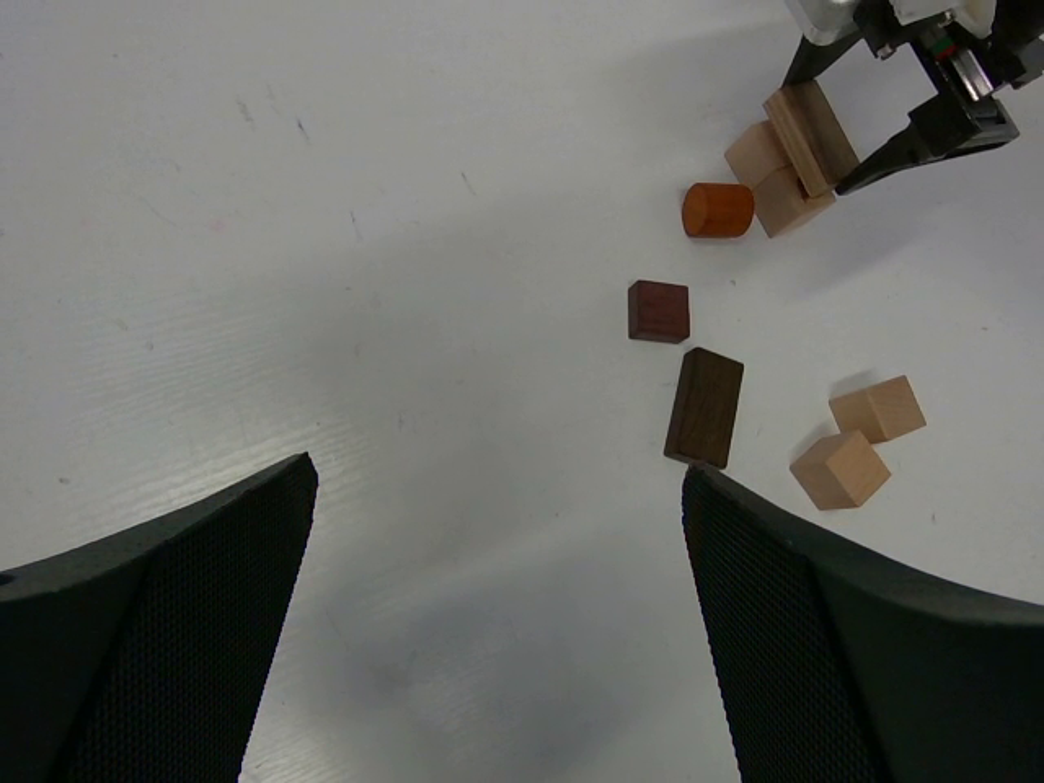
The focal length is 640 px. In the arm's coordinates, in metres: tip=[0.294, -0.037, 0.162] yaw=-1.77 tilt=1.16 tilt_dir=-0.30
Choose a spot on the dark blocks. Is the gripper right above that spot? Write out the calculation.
Dark blocks: at (705, 406)
Spot straight below the gripper: (431, 519)
Error right in the picture ≈ 0.137 m
Error up in the picture ≈ 0.060 m
Picture right, in the arm's axes = (cos(yaw), sin(yaw)) = (cos(-1.77), sin(-1.77)) = (-0.198, -0.980)
Picture up, in the arm's axes = (-sin(yaw), cos(yaw)) = (0.980, -0.198)
Move = error right · picture right + error up · picture up = 0.137 · (-0.198, -0.980) + 0.060 · (0.980, -0.198) = (0.032, -0.146) m
Goal = tip + move = (0.294, -0.037) + (0.032, -0.146) = (0.326, -0.183) m
Distance to move = √(0.032² + (-0.146)²) = 0.149 m
Lined up (within 0.02 m)? 0.149 ≥ 0.02, so no
